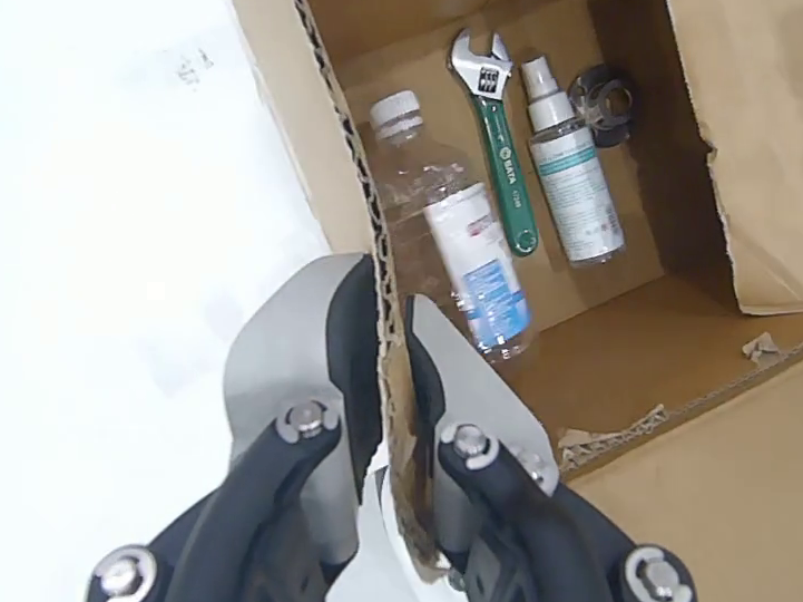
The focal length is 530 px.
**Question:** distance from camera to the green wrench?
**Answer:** approx. 334 mm

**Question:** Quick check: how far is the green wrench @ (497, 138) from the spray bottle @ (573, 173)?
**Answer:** approx. 52 mm

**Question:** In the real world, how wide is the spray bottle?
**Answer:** approx. 39 mm

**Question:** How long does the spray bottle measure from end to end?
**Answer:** approx. 134 mm

